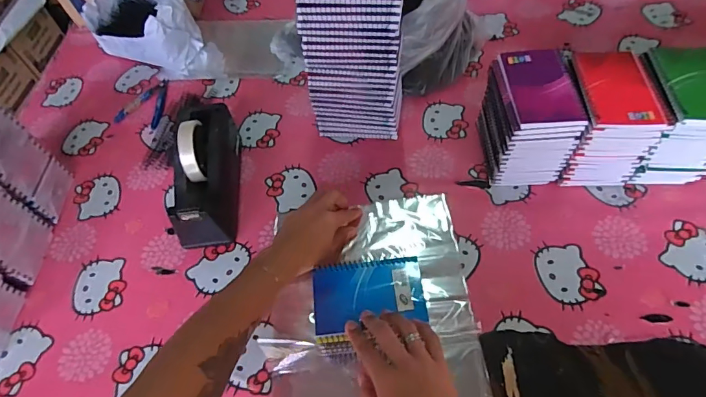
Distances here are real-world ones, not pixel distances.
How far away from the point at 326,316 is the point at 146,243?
31.8 centimetres

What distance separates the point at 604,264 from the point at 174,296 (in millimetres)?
584

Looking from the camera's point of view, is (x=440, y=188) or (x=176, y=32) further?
(x=176, y=32)

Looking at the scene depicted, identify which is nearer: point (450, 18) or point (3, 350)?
point (3, 350)

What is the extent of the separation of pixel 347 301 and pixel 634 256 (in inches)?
15.37

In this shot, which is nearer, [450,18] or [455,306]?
[455,306]

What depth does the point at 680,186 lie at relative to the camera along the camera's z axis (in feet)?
2.08

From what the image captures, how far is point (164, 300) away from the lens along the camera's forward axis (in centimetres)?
61.1

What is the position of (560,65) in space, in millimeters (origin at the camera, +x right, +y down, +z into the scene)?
(280, -180, 575)

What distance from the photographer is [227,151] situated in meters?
0.66

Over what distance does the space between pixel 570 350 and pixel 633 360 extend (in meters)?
0.07

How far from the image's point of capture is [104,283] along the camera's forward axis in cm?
63.0

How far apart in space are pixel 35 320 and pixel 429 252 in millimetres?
549

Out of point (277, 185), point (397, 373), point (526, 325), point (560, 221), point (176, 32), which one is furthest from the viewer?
point (176, 32)

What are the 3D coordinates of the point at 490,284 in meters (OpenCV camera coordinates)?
(0.182, 0.112, 0.585)

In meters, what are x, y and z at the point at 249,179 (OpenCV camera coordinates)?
(-0.165, -0.032, 0.700)

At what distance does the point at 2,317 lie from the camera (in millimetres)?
590

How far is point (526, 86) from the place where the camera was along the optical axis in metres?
0.55

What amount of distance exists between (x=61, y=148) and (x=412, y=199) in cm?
62.7

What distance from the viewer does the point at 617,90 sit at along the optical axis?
556mm

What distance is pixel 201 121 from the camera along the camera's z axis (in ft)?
2.18

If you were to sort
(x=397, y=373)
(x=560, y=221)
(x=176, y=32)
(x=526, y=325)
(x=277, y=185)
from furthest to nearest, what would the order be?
1. (x=176, y=32)
2. (x=277, y=185)
3. (x=560, y=221)
4. (x=526, y=325)
5. (x=397, y=373)

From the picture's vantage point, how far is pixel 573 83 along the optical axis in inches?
21.95
